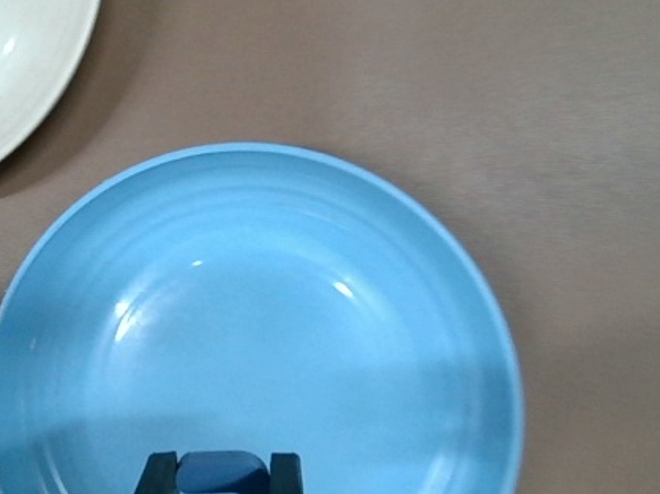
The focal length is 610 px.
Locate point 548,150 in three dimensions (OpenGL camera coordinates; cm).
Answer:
(8.4, 3.7, -24.7)

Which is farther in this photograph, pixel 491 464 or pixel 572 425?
pixel 572 425

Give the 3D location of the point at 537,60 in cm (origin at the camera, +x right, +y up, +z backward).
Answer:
(7.9, 7.2, -24.6)

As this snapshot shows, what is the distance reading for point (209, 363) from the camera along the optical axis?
241 millimetres

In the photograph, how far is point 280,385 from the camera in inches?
9.51

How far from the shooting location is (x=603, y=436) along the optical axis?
0.249 m

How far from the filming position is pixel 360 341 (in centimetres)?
24.1

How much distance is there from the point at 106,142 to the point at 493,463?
0.194 metres

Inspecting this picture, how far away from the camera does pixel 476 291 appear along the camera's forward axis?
0.222 meters

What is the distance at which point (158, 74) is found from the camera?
9.61 inches

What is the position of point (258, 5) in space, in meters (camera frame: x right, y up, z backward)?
(-0.029, 0.097, -0.244)

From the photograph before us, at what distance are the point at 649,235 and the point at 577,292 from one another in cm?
3.5

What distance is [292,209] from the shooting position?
0.235 metres

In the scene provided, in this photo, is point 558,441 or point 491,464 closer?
point 491,464

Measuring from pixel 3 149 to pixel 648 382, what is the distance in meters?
0.264

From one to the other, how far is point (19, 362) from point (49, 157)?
0.278ft

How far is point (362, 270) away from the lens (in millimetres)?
239

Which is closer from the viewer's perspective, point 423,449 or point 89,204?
point 89,204

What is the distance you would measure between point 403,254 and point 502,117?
0.222ft

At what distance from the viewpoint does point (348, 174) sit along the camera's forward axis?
0.720ft

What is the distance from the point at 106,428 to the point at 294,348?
84 millimetres
